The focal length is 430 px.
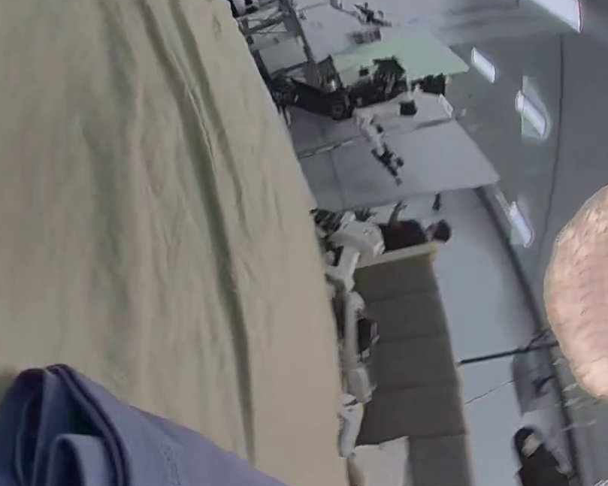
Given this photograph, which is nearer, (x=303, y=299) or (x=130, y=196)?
(x=130, y=196)

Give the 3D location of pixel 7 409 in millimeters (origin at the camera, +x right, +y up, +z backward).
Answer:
(-73, -41, -82)

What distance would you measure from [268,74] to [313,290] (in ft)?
8.01

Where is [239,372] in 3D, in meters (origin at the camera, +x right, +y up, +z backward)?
(-0.040, -0.083, -0.266)

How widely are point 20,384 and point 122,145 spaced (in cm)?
12.9

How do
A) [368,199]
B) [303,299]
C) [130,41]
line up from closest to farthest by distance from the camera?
[130,41] < [303,299] < [368,199]

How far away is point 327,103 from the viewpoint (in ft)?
9.45

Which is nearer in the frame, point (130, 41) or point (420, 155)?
point (130, 41)

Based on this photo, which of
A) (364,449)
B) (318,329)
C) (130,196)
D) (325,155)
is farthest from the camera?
(325,155)

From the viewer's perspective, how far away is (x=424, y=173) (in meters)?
3.31

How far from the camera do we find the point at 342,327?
1.09 meters

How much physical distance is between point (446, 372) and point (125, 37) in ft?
4.07

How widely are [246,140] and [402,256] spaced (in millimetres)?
1146

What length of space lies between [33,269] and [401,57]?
4.55 m

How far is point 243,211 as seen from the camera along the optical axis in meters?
0.38

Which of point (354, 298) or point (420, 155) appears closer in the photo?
point (354, 298)

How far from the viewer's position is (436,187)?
10.343 ft

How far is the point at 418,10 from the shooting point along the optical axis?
18.066 feet

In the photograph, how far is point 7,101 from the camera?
112 millimetres

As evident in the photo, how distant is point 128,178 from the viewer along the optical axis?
0.18m

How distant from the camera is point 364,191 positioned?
132.09 inches

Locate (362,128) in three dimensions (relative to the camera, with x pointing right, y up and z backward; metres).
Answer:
(0.424, 0.762, -2.885)

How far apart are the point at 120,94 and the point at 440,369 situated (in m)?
1.24
